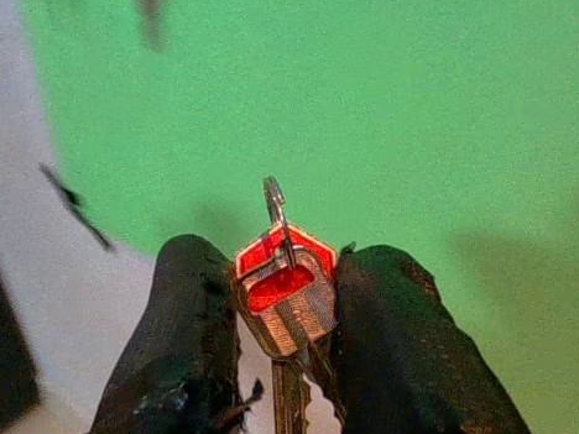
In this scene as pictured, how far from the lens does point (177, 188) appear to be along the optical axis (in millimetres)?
297

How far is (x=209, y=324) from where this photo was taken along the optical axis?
0.072 m

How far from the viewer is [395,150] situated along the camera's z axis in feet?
0.658

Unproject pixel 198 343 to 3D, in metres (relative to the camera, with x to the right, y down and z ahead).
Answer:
(-0.012, 0.017, 0.066)

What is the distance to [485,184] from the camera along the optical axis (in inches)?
7.32

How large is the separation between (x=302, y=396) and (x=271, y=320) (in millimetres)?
18

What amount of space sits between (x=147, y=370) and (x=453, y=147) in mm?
153

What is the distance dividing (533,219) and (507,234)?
0.011 meters

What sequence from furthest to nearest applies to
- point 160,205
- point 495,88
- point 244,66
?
point 160,205, point 244,66, point 495,88

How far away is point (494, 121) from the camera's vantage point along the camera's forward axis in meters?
0.174

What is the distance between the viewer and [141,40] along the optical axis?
25.7cm

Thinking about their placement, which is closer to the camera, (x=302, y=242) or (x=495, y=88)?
(x=302, y=242)

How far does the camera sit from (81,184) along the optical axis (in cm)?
37.0

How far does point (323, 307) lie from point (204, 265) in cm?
2.4

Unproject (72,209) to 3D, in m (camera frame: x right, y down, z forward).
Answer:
(-0.178, -0.006, 0.399)

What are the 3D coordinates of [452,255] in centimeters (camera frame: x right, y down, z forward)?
(6.5, 1.5, 20.6)

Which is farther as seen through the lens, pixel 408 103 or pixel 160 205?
pixel 160 205

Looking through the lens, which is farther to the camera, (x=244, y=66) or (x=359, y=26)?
(x=244, y=66)

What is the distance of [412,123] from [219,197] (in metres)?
0.122

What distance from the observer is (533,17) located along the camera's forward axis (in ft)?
0.506

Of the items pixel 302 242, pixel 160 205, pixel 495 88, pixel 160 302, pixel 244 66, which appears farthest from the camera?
pixel 160 205

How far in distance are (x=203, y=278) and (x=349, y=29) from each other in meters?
0.139

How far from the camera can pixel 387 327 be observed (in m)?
0.072
